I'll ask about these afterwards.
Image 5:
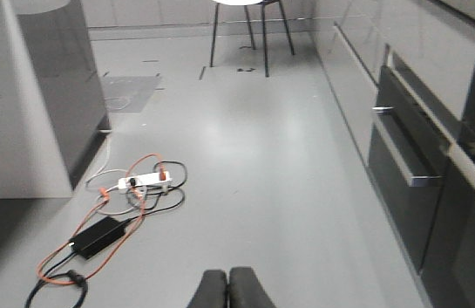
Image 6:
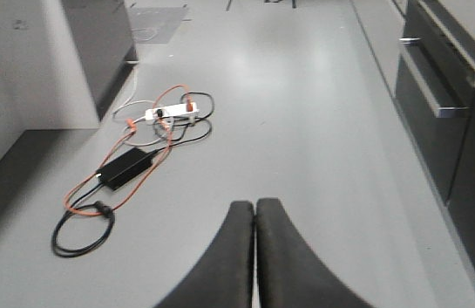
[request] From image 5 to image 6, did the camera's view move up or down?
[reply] Down
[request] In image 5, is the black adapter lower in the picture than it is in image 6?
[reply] Yes
